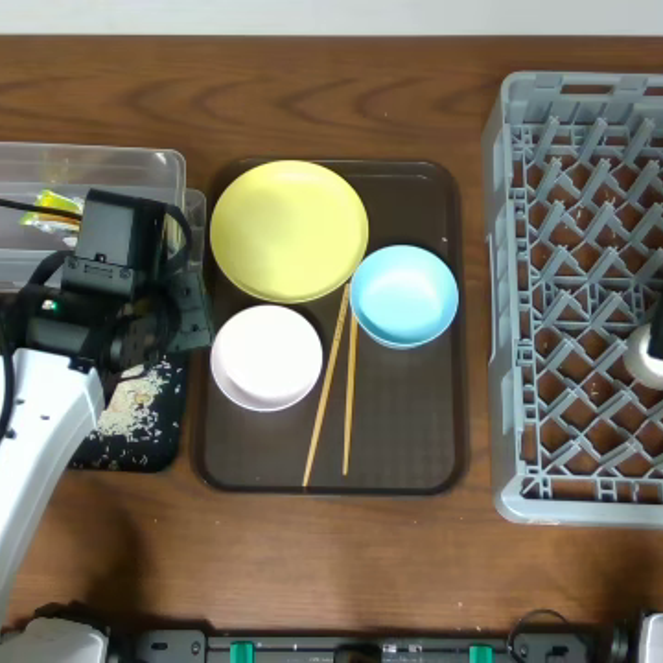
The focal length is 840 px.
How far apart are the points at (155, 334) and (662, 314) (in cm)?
43.4
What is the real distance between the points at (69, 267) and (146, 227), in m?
0.062
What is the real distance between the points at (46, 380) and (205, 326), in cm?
21.3
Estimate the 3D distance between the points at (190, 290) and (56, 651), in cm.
29.5
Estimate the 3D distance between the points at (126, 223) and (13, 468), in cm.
19.1
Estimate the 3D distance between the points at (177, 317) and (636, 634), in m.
0.458
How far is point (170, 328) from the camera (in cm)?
68.4
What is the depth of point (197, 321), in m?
0.704
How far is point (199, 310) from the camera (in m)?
0.703
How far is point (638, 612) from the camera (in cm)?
69.5
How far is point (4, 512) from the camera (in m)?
0.456
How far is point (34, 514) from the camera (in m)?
0.490
